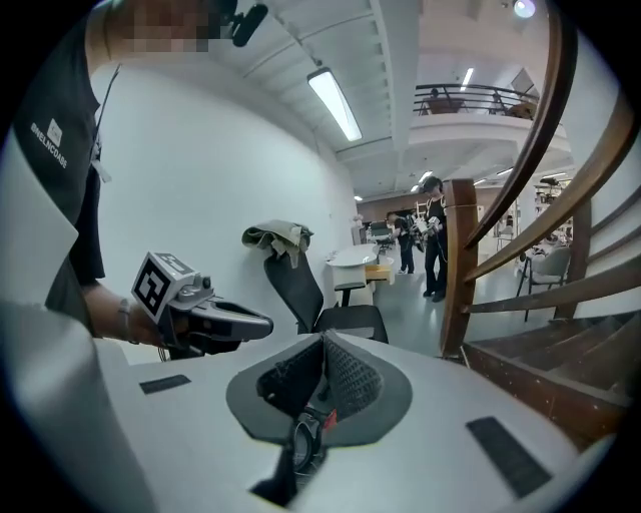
- From where the camera stands, is the pale cloth at [278, 235] or the spot at pixel [356, 292] closer?
A: the pale cloth at [278, 235]
B: the spot at pixel [356, 292]
- A
- From where the camera stands, is the spot at pixel [402, 290] or the spot at pixel [416, 181] closer?
A: the spot at pixel [416, 181]
B: the spot at pixel [402, 290]
- B
- From where the camera stands, is the spot at pixel [196, 310] or the spot at pixel [343, 182] closer?
A: the spot at pixel [196, 310]
B: the spot at pixel [343, 182]
- A
- From where the camera stands, is the spot at pixel [329, 182] or the spot at pixel [234, 212] closer?
A: the spot at pixel [329, 182]
B: the spot at pixel [234, 212]
- B
